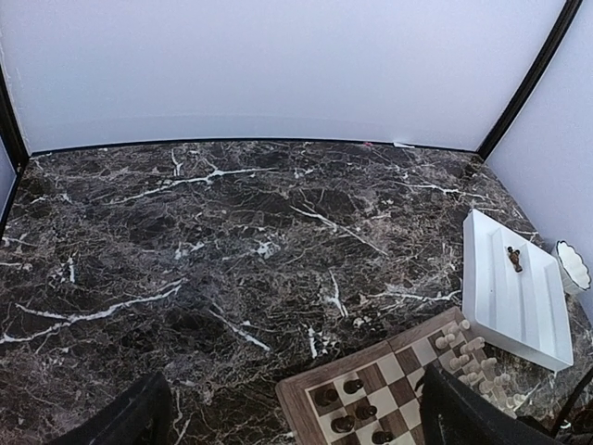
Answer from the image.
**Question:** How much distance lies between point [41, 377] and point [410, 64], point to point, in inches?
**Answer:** Around 31.4 inches.

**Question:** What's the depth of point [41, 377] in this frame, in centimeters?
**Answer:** Roughly 25.2 centimeters from the viewpoint.

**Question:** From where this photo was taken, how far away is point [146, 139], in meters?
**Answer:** 0.542 meters, roughly.

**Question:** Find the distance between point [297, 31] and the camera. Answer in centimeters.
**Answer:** Close to 46.7 centimeters.

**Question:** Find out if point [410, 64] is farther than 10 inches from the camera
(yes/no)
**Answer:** yes

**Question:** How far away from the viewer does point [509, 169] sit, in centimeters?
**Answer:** About 78.9 centimeters from the camera.

